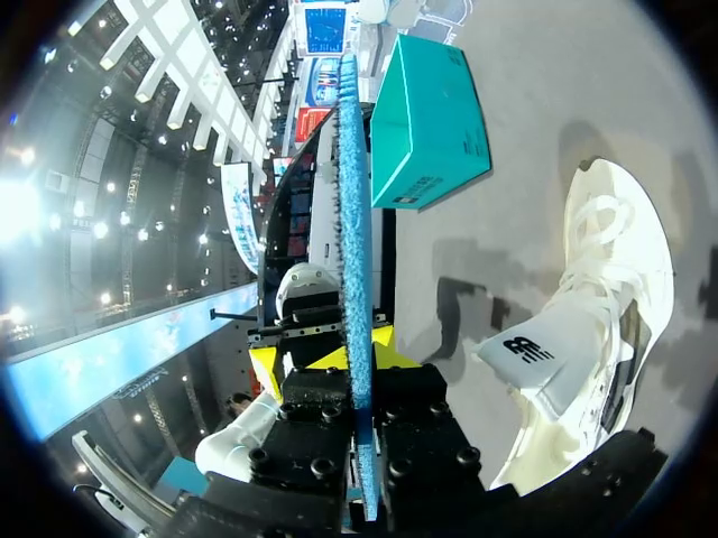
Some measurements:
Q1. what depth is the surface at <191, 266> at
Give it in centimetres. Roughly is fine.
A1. 533

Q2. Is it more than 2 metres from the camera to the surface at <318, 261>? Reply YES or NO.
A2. YES

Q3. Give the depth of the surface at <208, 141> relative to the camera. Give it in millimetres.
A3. 5356

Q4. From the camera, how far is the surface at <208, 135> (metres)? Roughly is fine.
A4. 5.03

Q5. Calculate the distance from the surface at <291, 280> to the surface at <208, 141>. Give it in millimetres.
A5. 7660

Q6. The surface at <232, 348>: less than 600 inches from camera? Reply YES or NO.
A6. YES

